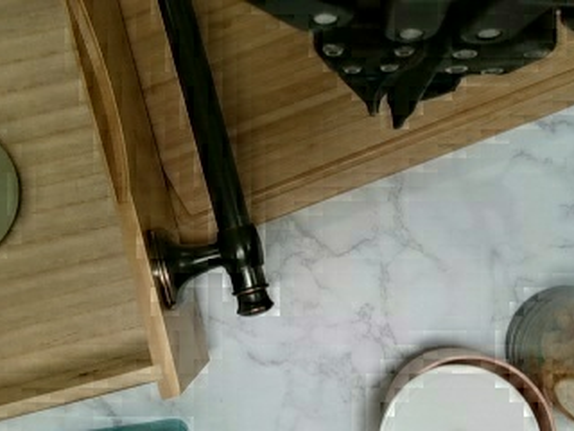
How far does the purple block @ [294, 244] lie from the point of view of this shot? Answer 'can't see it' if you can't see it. can't see it
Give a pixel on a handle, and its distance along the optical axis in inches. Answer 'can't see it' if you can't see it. [207, 142], 13.9 inches
